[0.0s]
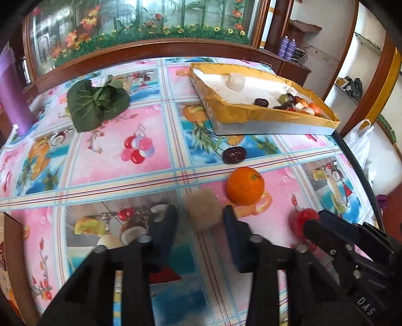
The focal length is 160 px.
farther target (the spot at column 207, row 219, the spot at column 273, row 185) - The spot at column 273, row 185.
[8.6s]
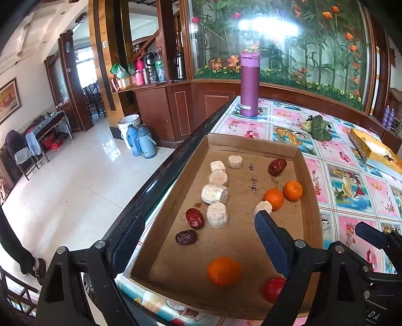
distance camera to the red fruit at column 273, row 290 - 10.9 centimetres.
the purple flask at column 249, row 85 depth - 41.4 centimetres.
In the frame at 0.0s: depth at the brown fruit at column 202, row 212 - 11.7 centimetres.
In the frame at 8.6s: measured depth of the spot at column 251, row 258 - 15.9 centimetres.
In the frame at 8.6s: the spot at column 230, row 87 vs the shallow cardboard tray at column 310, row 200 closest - The shallow cardboard tray at column 310, row 200.
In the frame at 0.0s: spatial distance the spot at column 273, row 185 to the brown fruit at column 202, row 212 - 9.0 centimetres.
